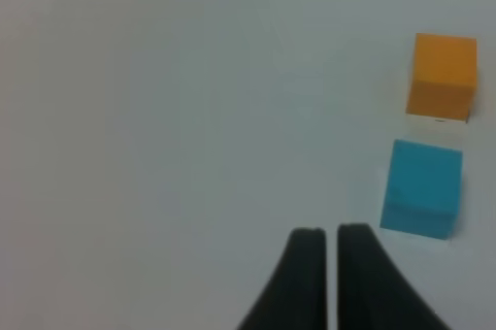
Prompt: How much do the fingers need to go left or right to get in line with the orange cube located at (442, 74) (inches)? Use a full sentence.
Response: Lining my fingers up with the orange cube located at (442, 74) takes a sideways move of 3.4 in to the right.

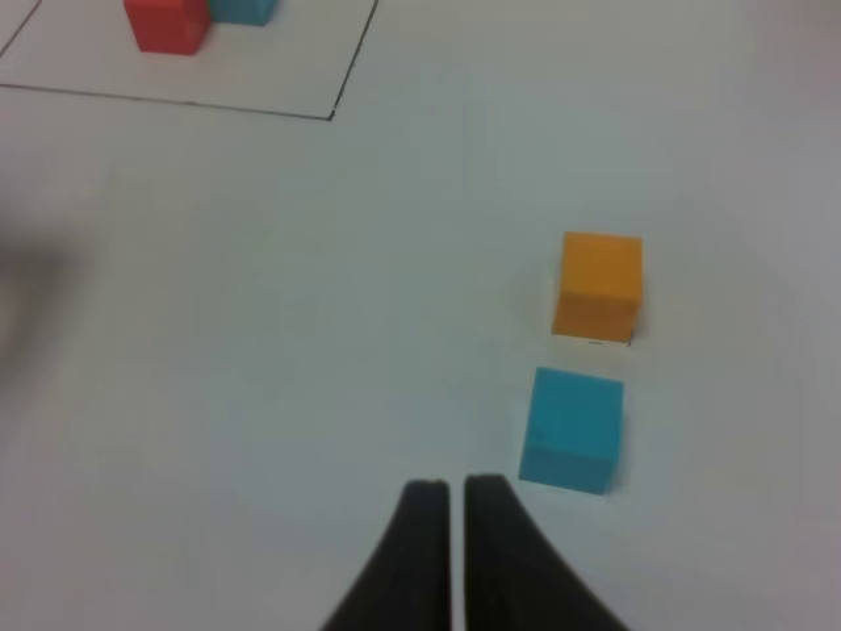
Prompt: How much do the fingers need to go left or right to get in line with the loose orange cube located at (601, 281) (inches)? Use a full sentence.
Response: Lining my fingers up with the loose orange cube located at (601, 281) takes a sideways move of 3.5 in to the right.

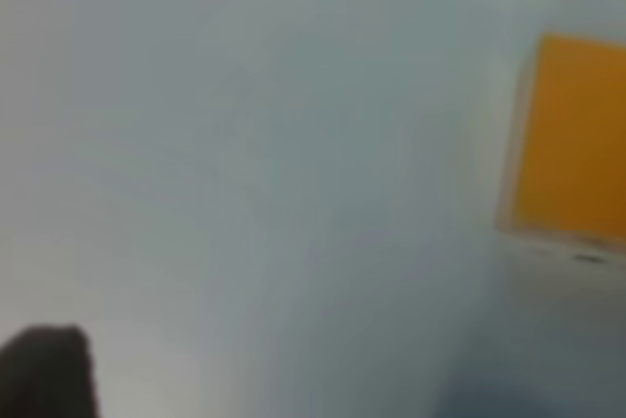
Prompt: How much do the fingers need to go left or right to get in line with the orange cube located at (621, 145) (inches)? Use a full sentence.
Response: Lining my fingers up with the orange cube located at (621, 145) takes a sideways move of 1.3 in to the right.

